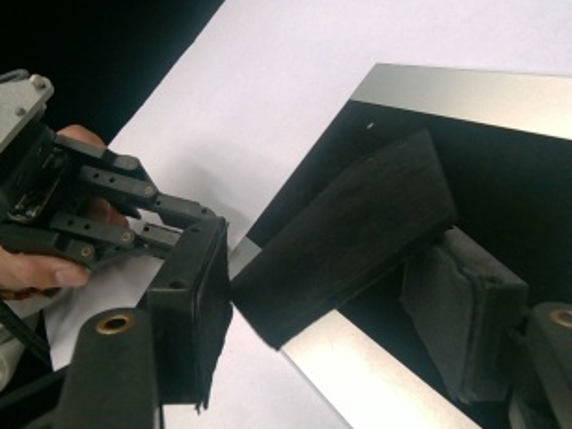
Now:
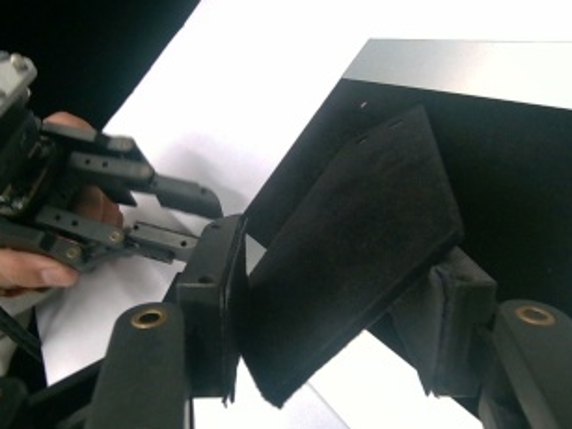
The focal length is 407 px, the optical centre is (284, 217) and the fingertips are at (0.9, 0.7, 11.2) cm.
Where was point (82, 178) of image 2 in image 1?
[91, 189]
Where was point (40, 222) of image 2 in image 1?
[53, 227]
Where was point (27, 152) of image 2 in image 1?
[41, 163]
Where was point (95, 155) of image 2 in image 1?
[103, 170]
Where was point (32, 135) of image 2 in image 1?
[47, 147]
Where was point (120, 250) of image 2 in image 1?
[131, 250]
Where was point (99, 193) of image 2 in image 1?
[106, 203]
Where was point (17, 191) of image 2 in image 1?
[31, 199]
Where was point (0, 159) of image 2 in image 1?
[18, 171]
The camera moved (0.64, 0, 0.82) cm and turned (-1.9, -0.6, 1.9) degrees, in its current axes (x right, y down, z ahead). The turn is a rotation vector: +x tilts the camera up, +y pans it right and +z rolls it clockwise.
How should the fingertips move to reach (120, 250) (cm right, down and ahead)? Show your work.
Same point in image 1: (131, 250)
Lens distortion: small
Corrected for the turn = (131, 250) rotated by (1.9, 0.6, -1.9) degrees = (137, 241)
Disparity in x = 137 - 120 = 17 px
Pixels from centre = 137 - 284 = -147 px
Depth = (focal length * move right - pixels from centre * move ahead) / disparity = (407 * 0.64 - (-147) * 0.82) / 17 = (260.48 - (-120.54)) / 17 = 381.02 / 17 = 22.4 cm
Right of the camera = (x - centre x) * depth / focal length = (120 - 284) * 22.4 / 407 = -9.0 cm
Down from the camera = (y - centre y) * depth / focal length = (250 - 217) * 22.4 / 407 = 1.8 cm
From the fingertips = (right, down, depth) - fingertips = (-9.0, 1.8, 22.4) - (0.9, 0.7, 11.2) = (-9.9, 1.1, 11.2) cm
Between the fingers? no
